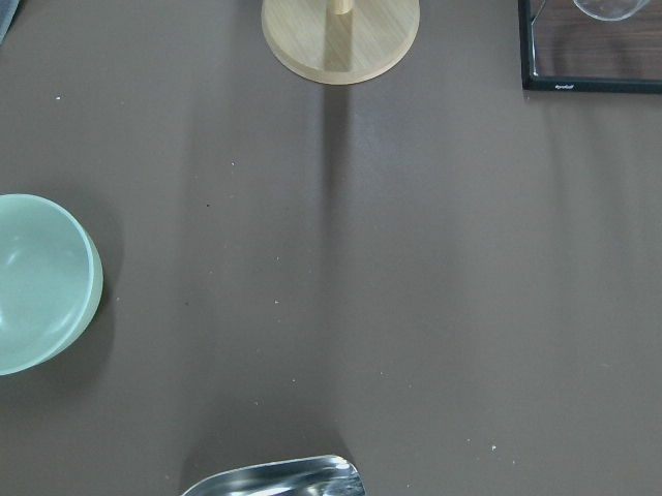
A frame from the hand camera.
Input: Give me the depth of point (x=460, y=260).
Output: about 0.405 meters
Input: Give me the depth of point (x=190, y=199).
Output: about 0.424 meters
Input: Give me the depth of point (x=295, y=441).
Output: about 0.373 meters
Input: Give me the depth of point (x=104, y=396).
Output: about 0.385 meters
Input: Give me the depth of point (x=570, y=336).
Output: about 0.388 meters
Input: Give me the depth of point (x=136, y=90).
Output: about 0.452 meters
